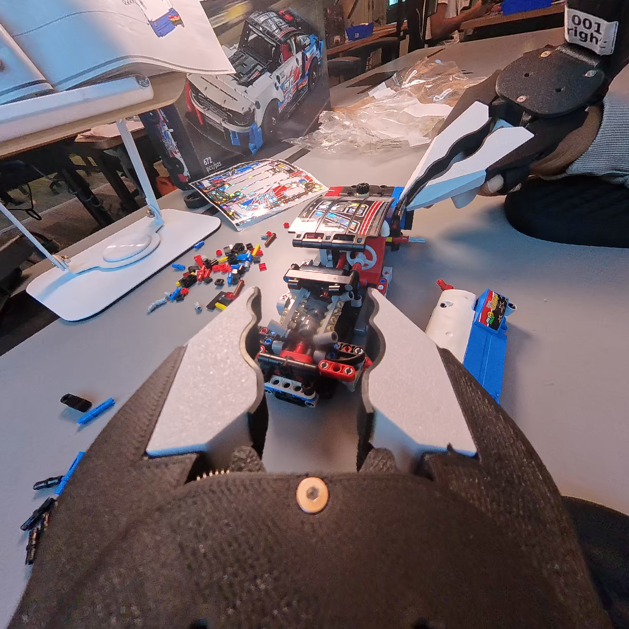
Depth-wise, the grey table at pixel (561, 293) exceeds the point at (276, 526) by 168 mm.
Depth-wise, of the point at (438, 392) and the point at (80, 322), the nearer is the point at (438, 392).
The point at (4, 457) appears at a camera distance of 187 mm.
